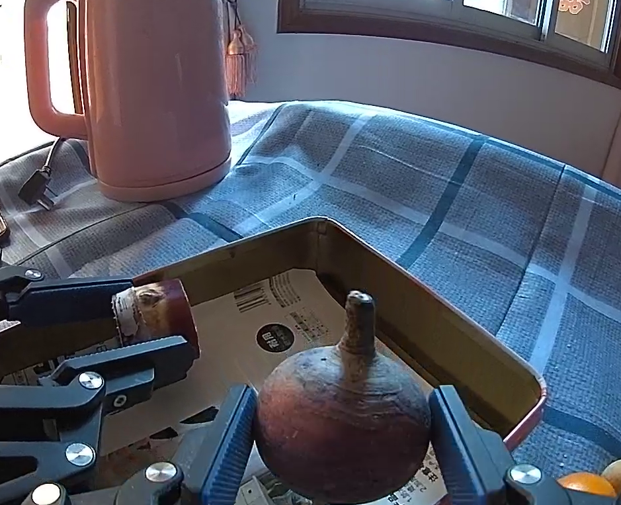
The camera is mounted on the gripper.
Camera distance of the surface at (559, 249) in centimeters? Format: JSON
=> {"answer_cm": 25.3}
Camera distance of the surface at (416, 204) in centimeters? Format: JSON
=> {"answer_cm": 30.2}
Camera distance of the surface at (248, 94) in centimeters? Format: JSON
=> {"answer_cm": 103.3}
